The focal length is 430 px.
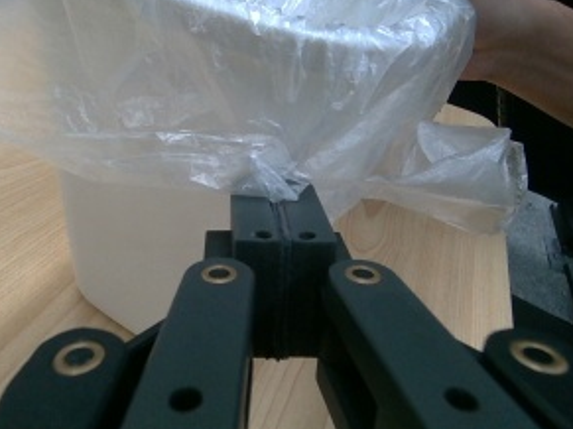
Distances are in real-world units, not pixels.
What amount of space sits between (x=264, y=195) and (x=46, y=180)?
21.3cm

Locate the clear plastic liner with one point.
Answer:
[150, 95]

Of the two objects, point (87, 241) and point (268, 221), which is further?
point (87, 241)

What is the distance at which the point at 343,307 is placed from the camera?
0.074 meters

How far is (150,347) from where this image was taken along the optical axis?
6.7cm

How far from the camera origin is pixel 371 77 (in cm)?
11.7

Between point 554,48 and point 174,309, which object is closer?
point 174,309

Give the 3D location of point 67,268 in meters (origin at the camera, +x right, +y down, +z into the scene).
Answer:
(-0.115, 0.029, 0.213)

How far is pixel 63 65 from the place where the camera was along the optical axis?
9.8 centimetres

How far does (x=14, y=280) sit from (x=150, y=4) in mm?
169

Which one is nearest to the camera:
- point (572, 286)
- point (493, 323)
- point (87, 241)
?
point (87, 241)

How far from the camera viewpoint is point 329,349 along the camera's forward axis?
84 millimetres

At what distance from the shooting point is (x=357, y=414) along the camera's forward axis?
0.074 m

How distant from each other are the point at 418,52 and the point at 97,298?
16.6 cm

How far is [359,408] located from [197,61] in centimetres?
8.1

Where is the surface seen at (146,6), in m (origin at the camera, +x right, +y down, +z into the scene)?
(-0.032, -0.047, 0.094)

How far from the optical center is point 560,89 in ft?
1.053

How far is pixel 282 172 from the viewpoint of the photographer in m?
0.115
